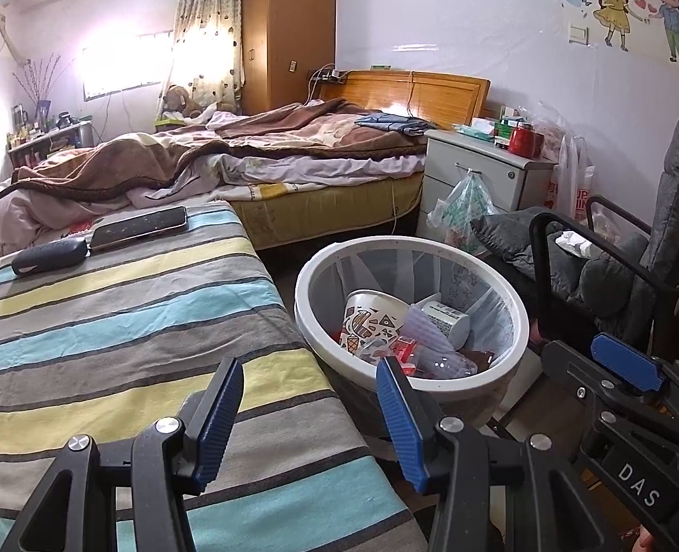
The bed @ (265, 153) vs the phone @ (139, 227): is the first one nearer the camera?
=> no
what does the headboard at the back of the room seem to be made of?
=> it looks like it's made of wood.
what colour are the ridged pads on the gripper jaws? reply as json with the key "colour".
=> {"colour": "blue"}
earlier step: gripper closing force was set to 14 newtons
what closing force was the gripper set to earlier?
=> it was set to 14 newtons.
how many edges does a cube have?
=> a cube has 12 edges.
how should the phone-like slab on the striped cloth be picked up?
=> gently, by its edges
